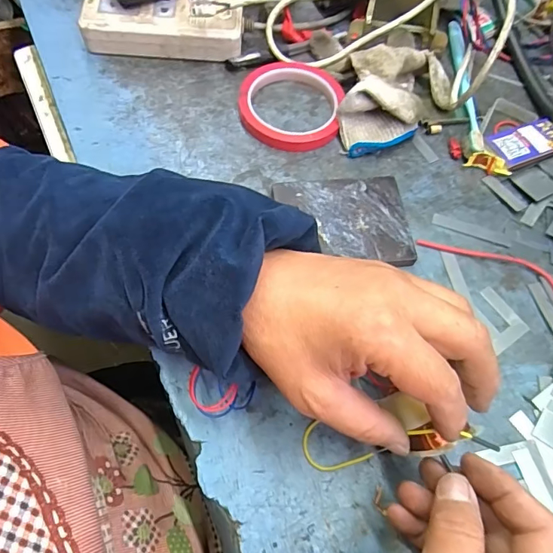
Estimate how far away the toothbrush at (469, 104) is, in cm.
43.6
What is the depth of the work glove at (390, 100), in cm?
41.0
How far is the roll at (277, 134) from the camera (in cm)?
41.4
